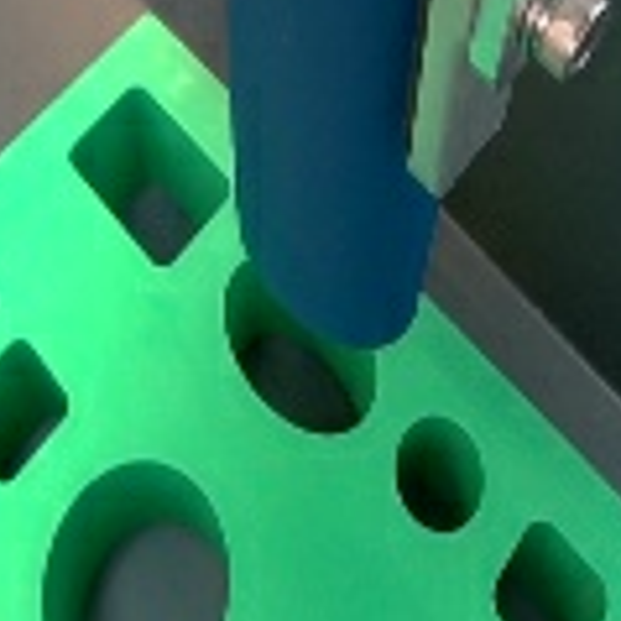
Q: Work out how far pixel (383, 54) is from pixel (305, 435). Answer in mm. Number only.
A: 134
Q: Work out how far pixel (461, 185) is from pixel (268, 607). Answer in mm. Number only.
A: 153
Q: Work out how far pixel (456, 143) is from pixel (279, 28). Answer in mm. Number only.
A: 34
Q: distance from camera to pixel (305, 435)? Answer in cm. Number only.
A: 25.4
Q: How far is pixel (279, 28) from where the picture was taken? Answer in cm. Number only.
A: 13.7
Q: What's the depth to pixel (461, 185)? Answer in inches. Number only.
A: 12.9
